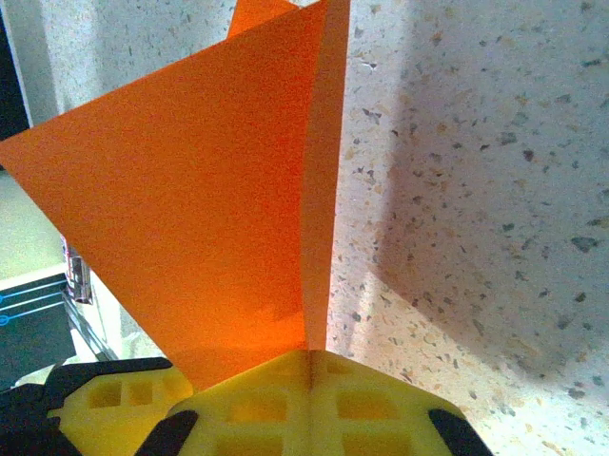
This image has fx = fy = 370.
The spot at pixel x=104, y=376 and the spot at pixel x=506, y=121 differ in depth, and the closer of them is the spot at pixel x=506, y=121.
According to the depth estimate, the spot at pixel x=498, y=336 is 3.7 in from the camera.
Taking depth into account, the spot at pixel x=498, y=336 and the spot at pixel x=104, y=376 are 5.1 in apart.
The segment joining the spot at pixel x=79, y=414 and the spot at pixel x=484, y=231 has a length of 5.2 in.
